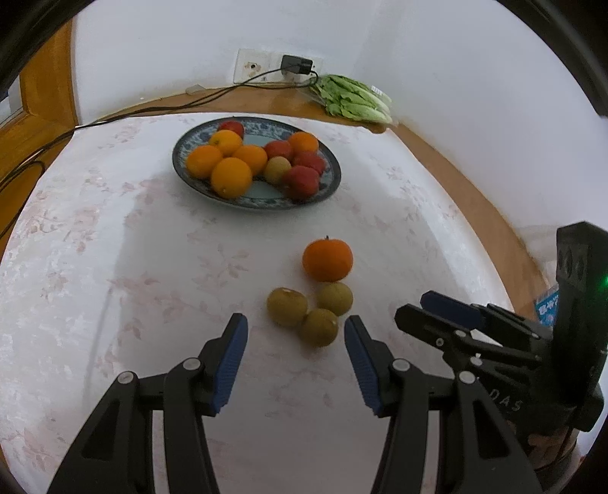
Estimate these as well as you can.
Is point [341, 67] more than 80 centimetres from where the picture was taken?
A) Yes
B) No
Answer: B) No
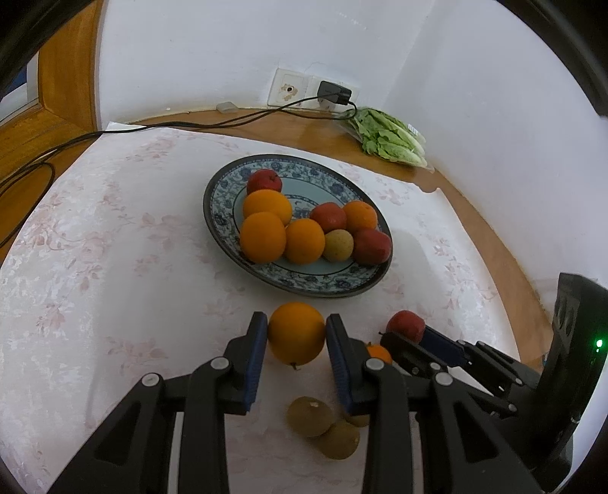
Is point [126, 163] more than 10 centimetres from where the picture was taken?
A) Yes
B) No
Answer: A) Yes
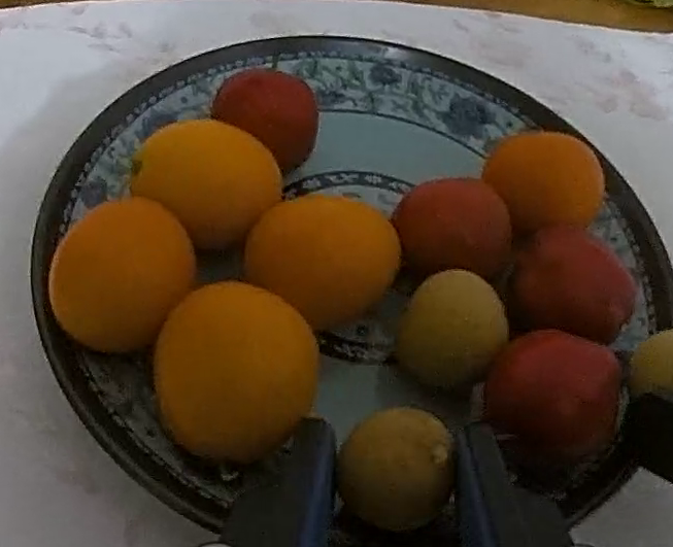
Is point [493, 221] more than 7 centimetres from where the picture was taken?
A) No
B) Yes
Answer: B) Yes
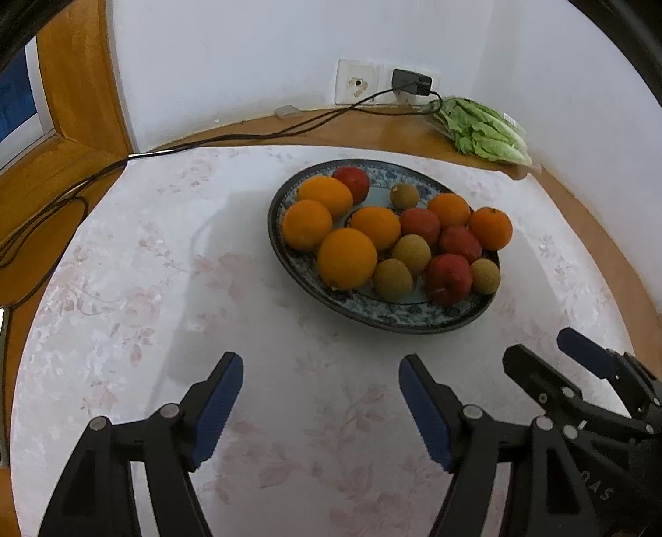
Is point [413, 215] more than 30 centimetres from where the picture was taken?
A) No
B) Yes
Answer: A) No
